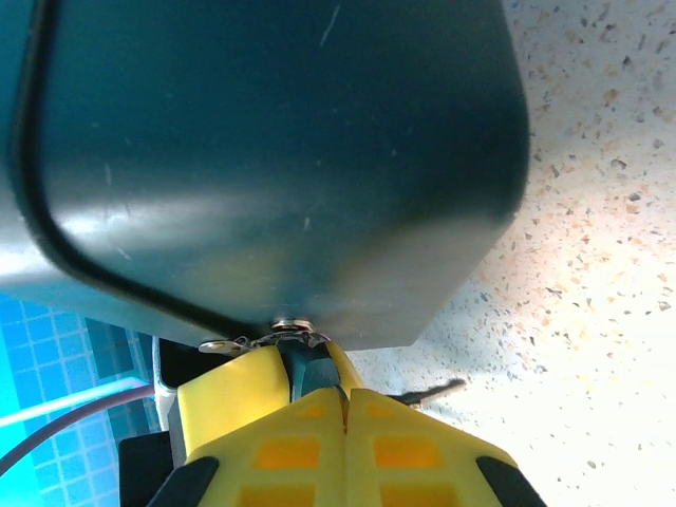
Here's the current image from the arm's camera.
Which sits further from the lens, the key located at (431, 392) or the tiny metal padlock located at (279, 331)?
the key
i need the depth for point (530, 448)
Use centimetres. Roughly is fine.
18 cm
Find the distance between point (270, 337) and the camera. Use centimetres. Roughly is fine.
12 cm
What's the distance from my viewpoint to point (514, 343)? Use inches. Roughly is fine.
7 in
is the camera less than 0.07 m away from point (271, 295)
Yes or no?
no
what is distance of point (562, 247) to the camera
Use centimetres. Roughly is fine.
14 cm
